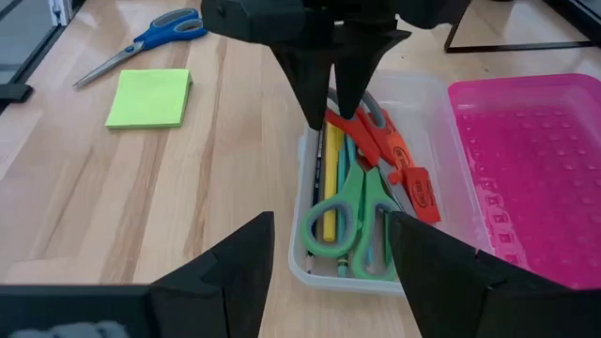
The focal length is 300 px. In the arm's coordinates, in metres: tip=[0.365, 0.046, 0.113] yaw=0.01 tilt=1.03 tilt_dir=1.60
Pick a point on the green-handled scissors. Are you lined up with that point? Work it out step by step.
Green-handled scissors: pixel (362, 186)
Spot straight below the gripper: (322, 310)
Gap right in the image ≈ 0.035 m
Gap up in the image ≈ 0.089 m
Image right, in the arm's axes = (cos(yaw), sin(yaw)) = (cos(0.01), sin(0.01)) = (1.000, 0.010)
Image up, in the arm's axes = (-sin(yaw), cos(yaw)) = (-0.010, 1.000)
Move = gap right × image right + gap up × image up = 0.035 × (1.000, 0.010) + 0.089 × (-0.010, 1.000) = (0.034, 0.089) m
New position = tip + move = (0.365, 0.046) + (0.034, 0.089) = (0.399, 0.135) m
Distance to move = √(0.034² + 0.089²) = 0.095 m
Lined up (within 0.02 m)? 0.095 ≥ 0.02, so no
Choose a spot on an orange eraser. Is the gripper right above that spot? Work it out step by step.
Orange eraser: pixel (418, 184)
Spot straight below the gripper: (322, 310)
Gap right in the image ≈ 0.083 m
Gap up in the image ≈ 0.093 m
Image right, in the arm's axes = (cos(yaw), sin(yaw)) = (cos(0.01), sin(0.01)) = (1.000, 0.010)
Image up, in the arm's axes = (-sin(yaw), cos(yaw)) = (-0.010, 1.000)
Move = gap right × image right + gap up × image up = 0.083 × (1.000, 0.010) + 0.093 × (-0.010, 1.000) = (0.082, 0.094) m
New position = tip + move = (0.365, 0.046) + (0.082, 0.094) = (0.447, 0.140) m
Distance to move = √(0.082² + 0.094²) = 0.125 m
Lined up (within 0.02 m)? 0.125 ≥ 0.02, so no
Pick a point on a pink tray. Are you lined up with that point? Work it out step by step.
Pink tray: pixel (529, 117)
Spot straight below the gripper: (322, 310)
Gap right in the image ≈ 0.224 m
Gap up in the image ≈ 0.186 m
Image right, in the arm's axes = (cos(yaw), sin(yaw)) = (cos(0.01), sin(0.01)) = (1.000, 0.010)
Image up, in the arm's axes = (-sin(yaw), cos(yaw)) = (-0.010, 1.000)
Move = gap right × image right + gap up × image up = 0.224 × (1.000, 0.010) + 0.186 × (-0.010, 1.000) = (0.222, 0.188) m
New position = tip + move = (0.365, 0.046) + (0.222, 0.188) = (0.587, 0.234) m
Distance to move = √(0.222² + 0.188²) = 0.291 m
Lined up (within 0.02 m)? 0.291 ≥ 0.02, so no
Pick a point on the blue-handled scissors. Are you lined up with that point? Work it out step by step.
Blue-handled scissors: pixel (176, 26)
Spot straight below the gripper: (322, 310)
Gap right in the image ≈ -0.186 m
Gap up in the image ≈ 0.354 m
Image right, in the arm's axes = (cos(yaw), sin(yaw)) = (cos(0.01), sin(0.01)) = (1.000, 0.010)
Image up, in the arm's axes = (-sin(yaw), cos(yaw)) = (-0.010, 1.000)
Move = gap right × image right + gap up × image up = -0.186 × (1.000, 0.010) + 0.354 × (-0.010, 1.000) = (-0.190, 0.352) m
New position = tip + move = (0.365, 0.046) + (-0.190, 0.352) = (0.175, 0.398) m
Distance to move = √((-0.190)² + 0.352²) = 0.400 m
Lined up (within 0.02 m)? 0.400 ≥ 0.02, so no
